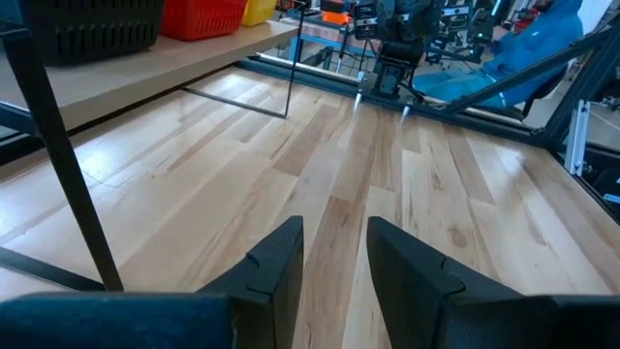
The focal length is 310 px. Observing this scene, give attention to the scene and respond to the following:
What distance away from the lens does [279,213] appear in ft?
1.08

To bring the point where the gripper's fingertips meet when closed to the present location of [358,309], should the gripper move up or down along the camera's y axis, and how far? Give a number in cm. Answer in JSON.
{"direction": "down", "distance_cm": 8.7}

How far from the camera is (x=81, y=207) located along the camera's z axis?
162 mm

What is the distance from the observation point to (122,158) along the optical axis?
0.36 metres

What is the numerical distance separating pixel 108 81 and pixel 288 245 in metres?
0.15

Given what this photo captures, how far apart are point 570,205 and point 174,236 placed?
1.816ft

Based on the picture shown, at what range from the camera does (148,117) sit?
45.2 cm

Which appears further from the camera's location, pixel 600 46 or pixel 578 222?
pixel 600 46

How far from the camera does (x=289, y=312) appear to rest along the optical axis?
7.4 centimetres

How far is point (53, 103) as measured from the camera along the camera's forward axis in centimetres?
12.8

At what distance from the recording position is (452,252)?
33.2 centimetres

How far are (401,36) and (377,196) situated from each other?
0.32 m

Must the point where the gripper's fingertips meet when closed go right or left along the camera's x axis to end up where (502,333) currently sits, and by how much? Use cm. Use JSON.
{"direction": "right", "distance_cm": 1.7}

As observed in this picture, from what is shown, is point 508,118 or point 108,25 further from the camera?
point 508,118

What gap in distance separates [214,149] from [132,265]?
0.20m

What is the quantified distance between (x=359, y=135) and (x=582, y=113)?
0.46 m

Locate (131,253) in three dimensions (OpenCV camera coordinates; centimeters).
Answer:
(-14.8, 6.2, 25.5)

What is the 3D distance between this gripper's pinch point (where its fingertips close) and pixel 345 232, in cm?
22.1

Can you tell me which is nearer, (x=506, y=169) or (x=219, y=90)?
(x=506, y=169)

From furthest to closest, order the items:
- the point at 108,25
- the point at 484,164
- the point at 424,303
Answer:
1. the point at 484,164
2. the point at 108,25
3. the point at 424,303

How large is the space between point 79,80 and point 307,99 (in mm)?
511

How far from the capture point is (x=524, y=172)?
0.55m

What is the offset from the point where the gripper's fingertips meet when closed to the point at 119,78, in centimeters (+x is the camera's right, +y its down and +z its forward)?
(-12.0, -7.6, 6.8)

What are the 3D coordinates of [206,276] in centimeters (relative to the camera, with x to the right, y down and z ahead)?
(-8.4, 7.9, 25.0)

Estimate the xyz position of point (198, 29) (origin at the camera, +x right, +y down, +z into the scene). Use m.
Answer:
(-0.099, -0.128, 0.269)

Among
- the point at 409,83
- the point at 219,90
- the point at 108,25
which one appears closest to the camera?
the point at 108,25

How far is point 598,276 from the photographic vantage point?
343 millimetres
